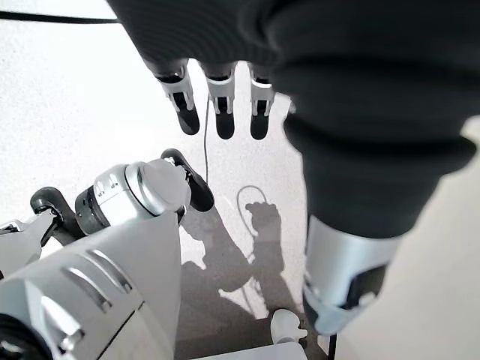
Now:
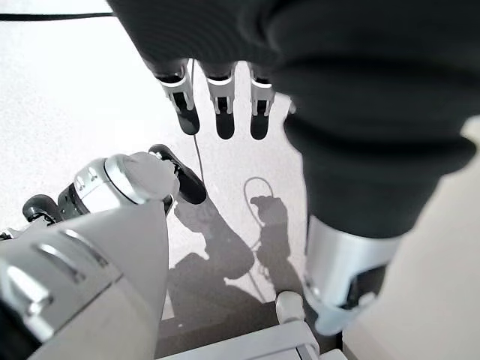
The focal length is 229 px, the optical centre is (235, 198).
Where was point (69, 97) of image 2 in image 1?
[90, 94]
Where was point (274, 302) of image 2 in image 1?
[268, 320]
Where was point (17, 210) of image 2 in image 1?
[25, 200]
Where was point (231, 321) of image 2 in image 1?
[223, 334]
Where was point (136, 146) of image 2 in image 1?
[150, 149]
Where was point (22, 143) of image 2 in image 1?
[38, 134]
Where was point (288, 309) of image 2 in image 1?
[282, 328]
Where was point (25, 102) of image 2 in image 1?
[47, 95]
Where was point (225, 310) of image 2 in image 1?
[218, 322]
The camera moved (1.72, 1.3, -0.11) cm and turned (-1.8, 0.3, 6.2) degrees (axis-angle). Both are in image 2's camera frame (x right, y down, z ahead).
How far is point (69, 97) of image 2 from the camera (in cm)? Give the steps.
Match in image 1: (90, 94)
Lens distortion: small
With the camera's turn undone = (90, 94) rotated by (1.8, -0.3, -6.2) degrees = (75, 102)
Disparity in x = 75 - 69 = 6 px, too small to triangulate
Depth by eye: about 59.3 cm
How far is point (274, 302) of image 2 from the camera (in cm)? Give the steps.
Match in image 1: (268, 320)
Lens distortion: small
With the camera's turn undone = (268, 320) rotated by (1.8, -0.3, -6.2) degrees = (279, 307)
Disparity in x = 279 - 274 = 5 px, too small to triangulate
Depth by eye: about 78.2 cm
